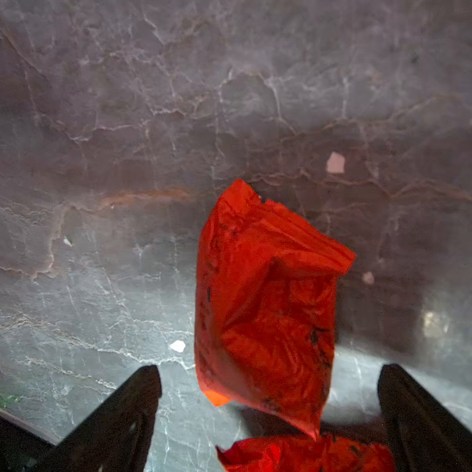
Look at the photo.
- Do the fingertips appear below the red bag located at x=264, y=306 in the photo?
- Yes.
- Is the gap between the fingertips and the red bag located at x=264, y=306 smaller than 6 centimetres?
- Yes.
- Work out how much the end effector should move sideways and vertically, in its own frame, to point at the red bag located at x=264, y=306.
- Left 0.1 centimetres and up 2.4 centimetres.
